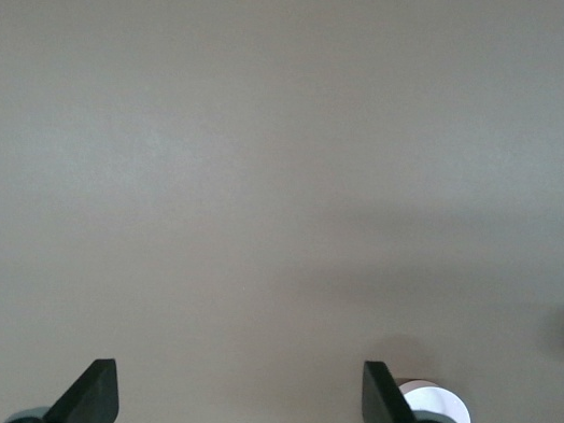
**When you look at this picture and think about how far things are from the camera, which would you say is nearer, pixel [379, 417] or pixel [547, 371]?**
Pixel [379, 417], by the look of it.

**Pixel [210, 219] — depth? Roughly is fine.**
I'd say 60 cm.

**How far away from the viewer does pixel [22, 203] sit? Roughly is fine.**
I'd say 59 cm.

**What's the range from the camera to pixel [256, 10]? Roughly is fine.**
Maybe 58 cm.

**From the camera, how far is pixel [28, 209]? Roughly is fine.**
Close to 59 cm.

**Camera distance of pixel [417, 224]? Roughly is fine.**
Approximately 60 cm.

